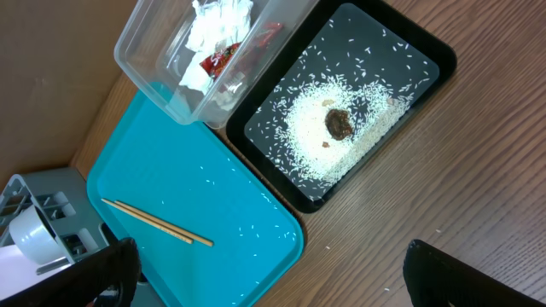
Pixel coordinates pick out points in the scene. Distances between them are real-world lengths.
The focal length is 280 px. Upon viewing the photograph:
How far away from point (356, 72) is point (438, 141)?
140 millimetres

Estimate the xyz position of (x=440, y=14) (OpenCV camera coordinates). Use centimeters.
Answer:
(21.3, -17.2, 34.4)

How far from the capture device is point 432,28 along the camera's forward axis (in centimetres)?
34.8

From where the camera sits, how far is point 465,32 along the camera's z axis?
335mm

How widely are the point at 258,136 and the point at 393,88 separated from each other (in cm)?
20.6

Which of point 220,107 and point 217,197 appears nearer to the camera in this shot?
point 220,107

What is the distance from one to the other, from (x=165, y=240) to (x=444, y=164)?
0.475m

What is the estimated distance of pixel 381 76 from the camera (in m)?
0.372

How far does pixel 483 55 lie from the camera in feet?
1.081

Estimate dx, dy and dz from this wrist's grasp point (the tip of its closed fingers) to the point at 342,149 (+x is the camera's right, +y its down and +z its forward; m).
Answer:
(0.102, -0.039, 0.299)

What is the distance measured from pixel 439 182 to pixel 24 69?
624mm

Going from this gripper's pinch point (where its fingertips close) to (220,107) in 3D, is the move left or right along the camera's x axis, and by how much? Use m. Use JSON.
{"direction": "left", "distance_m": 0.076}

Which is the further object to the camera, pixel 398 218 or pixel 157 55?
pixel 157 55

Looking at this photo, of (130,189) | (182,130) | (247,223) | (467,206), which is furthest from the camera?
(130,189)

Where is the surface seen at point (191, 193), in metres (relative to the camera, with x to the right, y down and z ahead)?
(-0.141, 0.073, 0.493)

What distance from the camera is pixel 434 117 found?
351 mm

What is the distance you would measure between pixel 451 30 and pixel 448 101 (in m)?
0.088

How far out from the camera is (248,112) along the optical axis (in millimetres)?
444

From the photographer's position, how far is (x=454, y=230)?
13.69 inches

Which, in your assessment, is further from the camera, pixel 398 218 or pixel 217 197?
pixel 217 197

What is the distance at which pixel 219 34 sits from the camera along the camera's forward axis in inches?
17.38

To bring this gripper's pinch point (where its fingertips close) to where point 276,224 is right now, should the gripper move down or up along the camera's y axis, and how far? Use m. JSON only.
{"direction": "down", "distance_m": 0.078}

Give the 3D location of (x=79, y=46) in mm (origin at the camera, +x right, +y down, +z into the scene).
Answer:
(-322, -179, 462)

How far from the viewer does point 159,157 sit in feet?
1.699

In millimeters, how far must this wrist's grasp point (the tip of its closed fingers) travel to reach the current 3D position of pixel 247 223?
369

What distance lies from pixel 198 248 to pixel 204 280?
5.8cm

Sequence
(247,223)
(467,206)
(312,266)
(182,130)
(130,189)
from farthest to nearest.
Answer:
(130,189), (182,130), (247,223), (312,266), (467,206)
